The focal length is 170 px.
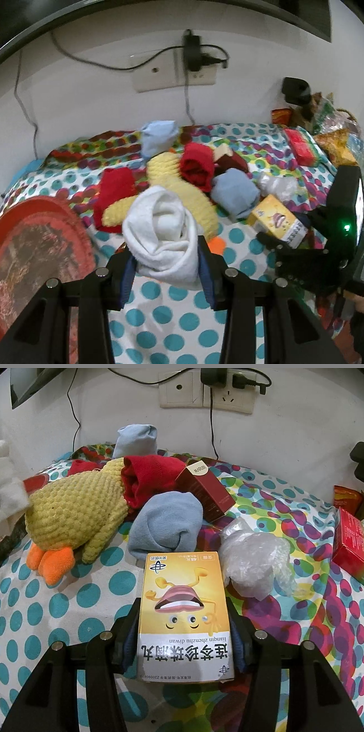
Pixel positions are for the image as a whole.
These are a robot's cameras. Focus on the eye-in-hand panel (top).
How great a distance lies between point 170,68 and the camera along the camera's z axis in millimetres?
285

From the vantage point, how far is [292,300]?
4.9 centimetres

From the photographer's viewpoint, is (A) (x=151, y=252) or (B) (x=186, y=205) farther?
(B) (x=186, y=205)

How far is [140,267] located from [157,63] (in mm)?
334

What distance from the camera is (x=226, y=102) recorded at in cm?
37.3

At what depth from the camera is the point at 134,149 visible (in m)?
0.365

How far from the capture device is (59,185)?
0.949 feet

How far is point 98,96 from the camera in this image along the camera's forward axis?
0.292 metres

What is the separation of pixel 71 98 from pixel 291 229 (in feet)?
1.483

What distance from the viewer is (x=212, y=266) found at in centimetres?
7.7

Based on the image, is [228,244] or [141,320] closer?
[141,320]

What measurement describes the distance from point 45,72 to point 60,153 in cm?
19.8

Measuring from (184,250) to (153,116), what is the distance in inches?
13.32

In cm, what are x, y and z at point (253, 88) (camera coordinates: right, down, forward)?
(18.0, -23.1, 35.5)

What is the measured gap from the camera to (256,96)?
37.2cm

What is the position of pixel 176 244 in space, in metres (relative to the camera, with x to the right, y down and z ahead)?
(-0.003, 0.032, 0.084)

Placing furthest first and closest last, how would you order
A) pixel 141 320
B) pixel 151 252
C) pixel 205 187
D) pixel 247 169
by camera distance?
pixel 247 169, pixel 205 187, pixel 141 320, pixel 151 252
